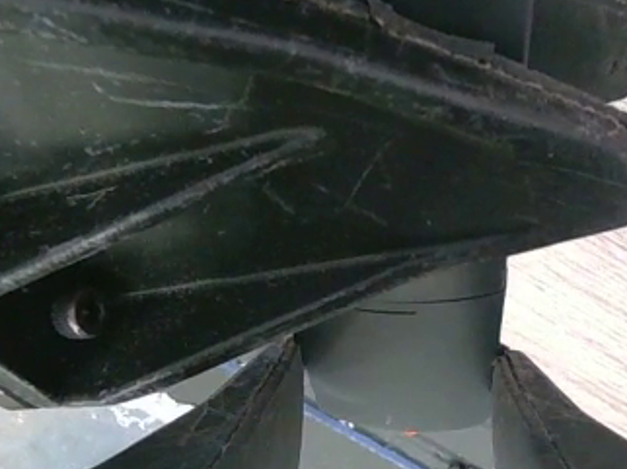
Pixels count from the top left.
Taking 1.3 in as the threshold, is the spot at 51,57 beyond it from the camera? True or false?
True
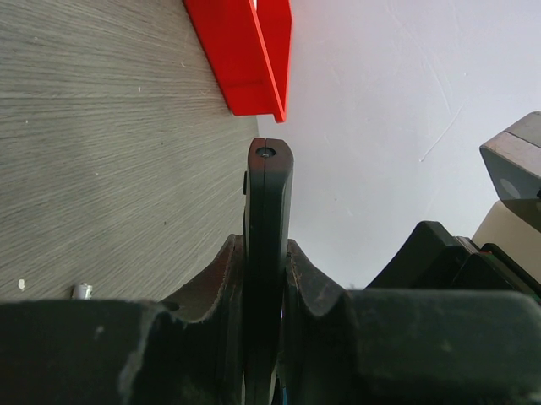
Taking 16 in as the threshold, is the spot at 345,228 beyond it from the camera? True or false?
True
